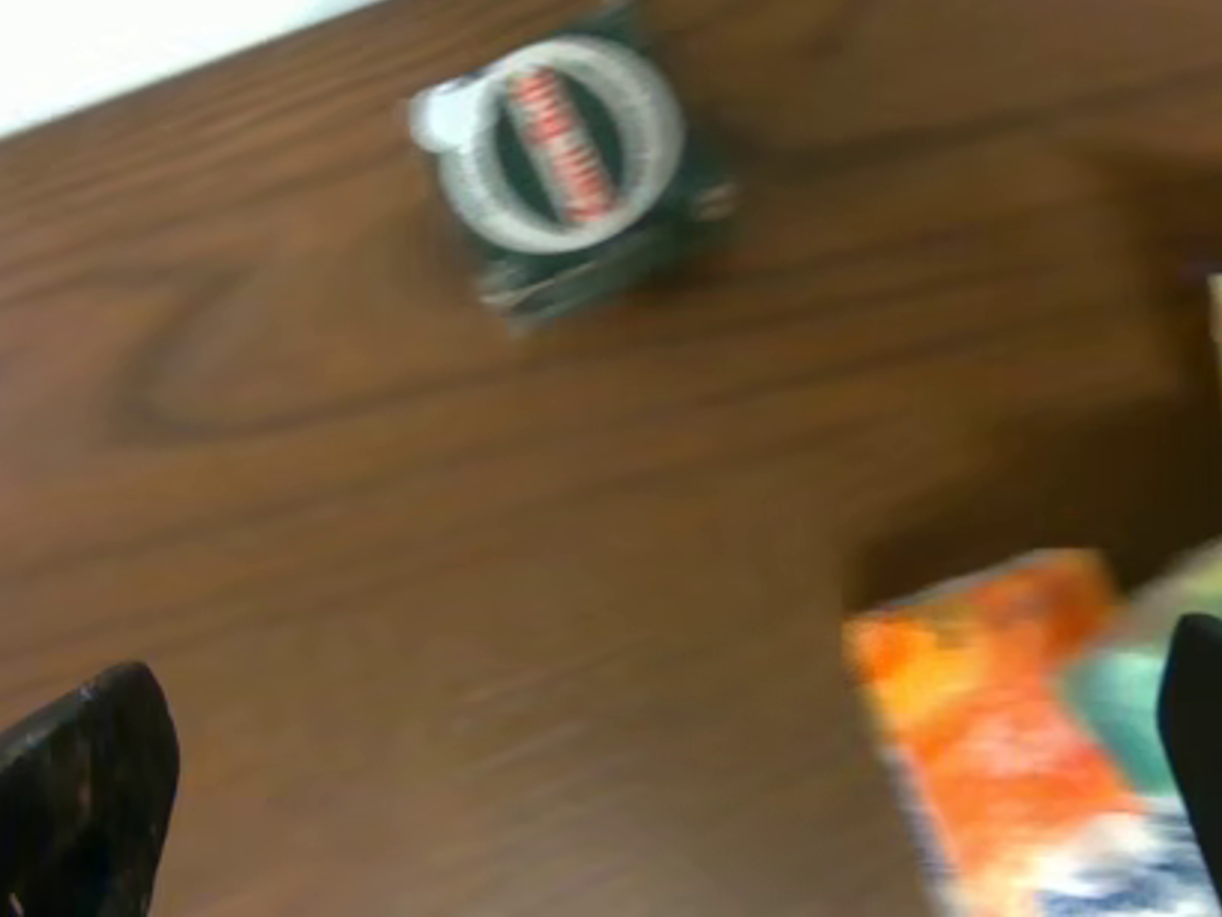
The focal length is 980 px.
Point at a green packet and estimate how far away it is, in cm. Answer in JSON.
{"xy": [579, 178], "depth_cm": 23.8}
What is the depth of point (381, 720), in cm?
23.8
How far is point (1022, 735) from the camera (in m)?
0.193
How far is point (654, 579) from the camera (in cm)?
24.0
